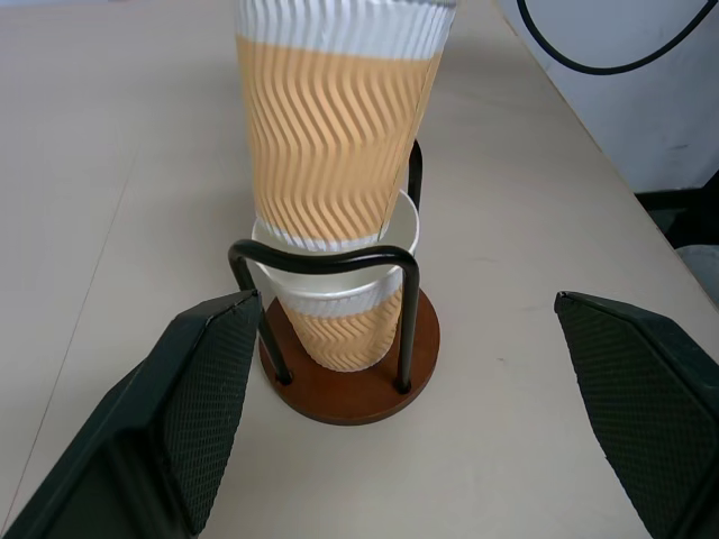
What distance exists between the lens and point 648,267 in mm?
284

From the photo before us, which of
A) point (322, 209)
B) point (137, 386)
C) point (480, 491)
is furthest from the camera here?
point (480, 491)

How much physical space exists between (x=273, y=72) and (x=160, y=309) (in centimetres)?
20.4

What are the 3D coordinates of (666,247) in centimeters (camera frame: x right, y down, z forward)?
(20.3, -1.6, 28.9)

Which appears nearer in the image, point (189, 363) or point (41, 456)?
point (189, 363)

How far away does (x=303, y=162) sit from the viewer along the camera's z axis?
0.128 metres

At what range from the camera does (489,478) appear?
217 mm

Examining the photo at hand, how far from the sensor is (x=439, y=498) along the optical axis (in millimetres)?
213

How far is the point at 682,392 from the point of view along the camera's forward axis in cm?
6.4

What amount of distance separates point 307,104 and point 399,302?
0.109 metres

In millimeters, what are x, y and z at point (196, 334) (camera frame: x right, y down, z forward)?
(-27, 10, 72)

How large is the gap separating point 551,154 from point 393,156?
26.7cm

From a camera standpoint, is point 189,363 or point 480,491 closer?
point 189,363

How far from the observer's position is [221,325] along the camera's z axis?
0.079 m

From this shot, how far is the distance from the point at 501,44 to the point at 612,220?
26.0 cm

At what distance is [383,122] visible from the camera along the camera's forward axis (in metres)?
0.122

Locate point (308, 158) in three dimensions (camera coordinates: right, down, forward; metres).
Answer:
(-0.015, -0.033, 0.127)

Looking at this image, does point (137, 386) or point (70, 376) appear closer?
point (137, 386)

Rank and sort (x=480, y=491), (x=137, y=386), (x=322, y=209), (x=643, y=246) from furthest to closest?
(x=643, y=246) → (x=480, y=491) → (x=322, y=209) → (x=137, y=386)

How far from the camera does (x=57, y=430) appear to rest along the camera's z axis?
0.232 m

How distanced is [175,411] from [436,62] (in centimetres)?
11.1

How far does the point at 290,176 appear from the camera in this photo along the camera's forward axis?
0.134 meters
